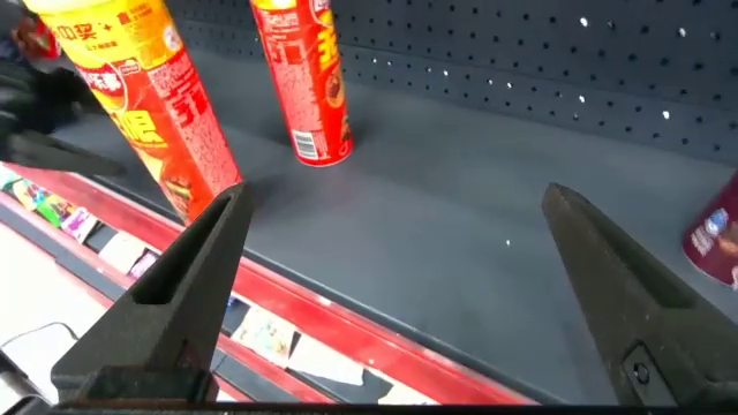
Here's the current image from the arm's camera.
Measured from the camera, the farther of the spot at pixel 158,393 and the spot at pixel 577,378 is the spot at pixel 577,378.
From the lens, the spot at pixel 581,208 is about 10.5 centimetres away.
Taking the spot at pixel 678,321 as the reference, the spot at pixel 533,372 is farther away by 16.9 centimetres.
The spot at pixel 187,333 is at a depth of 8.1 centimetres.
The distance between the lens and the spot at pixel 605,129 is 39.4 centimetres.
